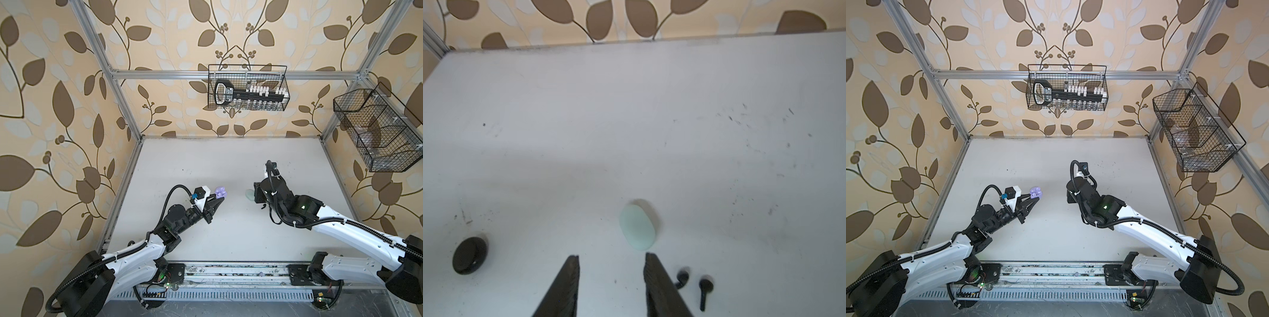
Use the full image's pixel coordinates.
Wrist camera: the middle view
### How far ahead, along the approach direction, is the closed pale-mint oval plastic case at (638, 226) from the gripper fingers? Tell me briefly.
The closed pale-mint oval plastic case at (638, 226): 0.140 metres.

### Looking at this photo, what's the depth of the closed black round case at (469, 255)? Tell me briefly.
Looks like 0.300 metres.

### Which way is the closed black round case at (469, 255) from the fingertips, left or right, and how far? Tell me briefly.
Roughly 0.210 metres to the left for the closed black round case at (469, 255).

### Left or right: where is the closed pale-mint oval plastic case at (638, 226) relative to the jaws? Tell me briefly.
It's right for the closed pale-mint oval plastic case at (638, 226).

